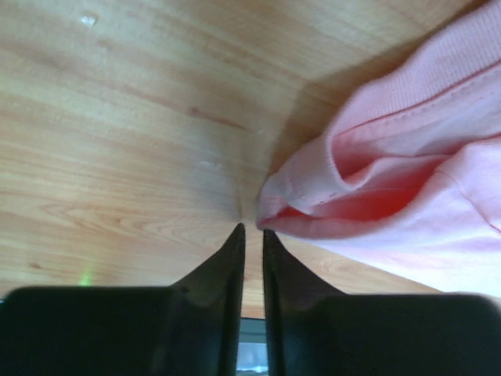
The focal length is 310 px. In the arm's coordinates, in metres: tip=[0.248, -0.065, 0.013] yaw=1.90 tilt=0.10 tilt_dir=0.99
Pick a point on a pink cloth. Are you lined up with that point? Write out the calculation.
Pink cloth: pixel (395, 189)
Going straight down, the gripper lands at: (252, 220)
Offset right in the picture ≈ 0.059 m
Offset up in the picture ≈ 0.033 m
Picture right, in the arm's axes = (cos(yaw), sin(yaw)) = (cos(1.90), sin(1.90)) = (-0.323, 0.946)
Picture up, in the arm's axes = (-sin(yaw), cos(yaw)) = (-0.946, -0.323)
Move = offset right × picture right + offset up × picture up = 0.059 × (-0.323, 0.946) + 0.033 × (-0.946, -0.323) = (-0.050, 0.045) m
Goal = tip + move = (0.248, -0.065) + (-0.050, 0.045) = (0.198, -0.020) m
Length of the move = √((-0.050)² + 0.045²) = 0.067 m
Lined up (within 0.02 m)? 0.067 ≥ 0.02, so no
